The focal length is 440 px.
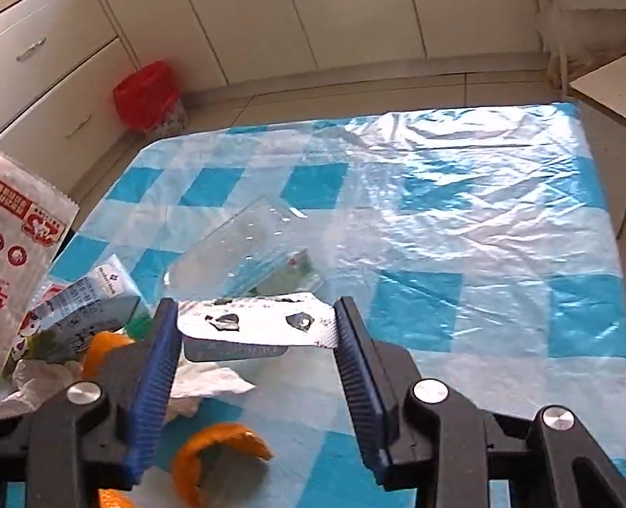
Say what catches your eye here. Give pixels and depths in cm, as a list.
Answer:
- silver blister pack (258, 329): 11.5 cm
- tissue (208, 385): 23.1 cm
- milk carton (95, 304): 27.4 cm
- blue-and-white checked cloth (471, 297): 25.3 cm
- red-lined bin (148, 98): 137.7 cm

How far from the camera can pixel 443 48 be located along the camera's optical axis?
1.152 metres

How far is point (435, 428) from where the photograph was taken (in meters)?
0.076

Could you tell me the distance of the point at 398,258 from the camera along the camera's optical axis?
0.291 metres

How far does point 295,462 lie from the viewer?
0.215 meters

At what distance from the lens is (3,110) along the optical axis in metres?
1.047

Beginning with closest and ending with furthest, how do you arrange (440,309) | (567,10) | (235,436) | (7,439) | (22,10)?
(7,439) < (235,436) < (440,309) < (567,10) < (22,10)

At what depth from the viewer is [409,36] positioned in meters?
1.157

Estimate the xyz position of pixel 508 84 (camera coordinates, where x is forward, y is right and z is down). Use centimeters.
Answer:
(111.1, 58.3, -46.9)

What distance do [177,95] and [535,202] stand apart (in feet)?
4.845

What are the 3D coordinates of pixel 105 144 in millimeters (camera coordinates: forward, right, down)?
(1442, -762, -397)

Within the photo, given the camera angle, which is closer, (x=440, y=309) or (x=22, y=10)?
(x=440, y=309)

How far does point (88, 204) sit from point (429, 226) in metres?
1.361

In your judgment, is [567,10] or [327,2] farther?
[327,2]

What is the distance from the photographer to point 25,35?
1055 millimetres

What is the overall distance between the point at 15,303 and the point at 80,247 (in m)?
0.245

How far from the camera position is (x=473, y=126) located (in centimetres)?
35.6

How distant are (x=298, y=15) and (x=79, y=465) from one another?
4.545ft
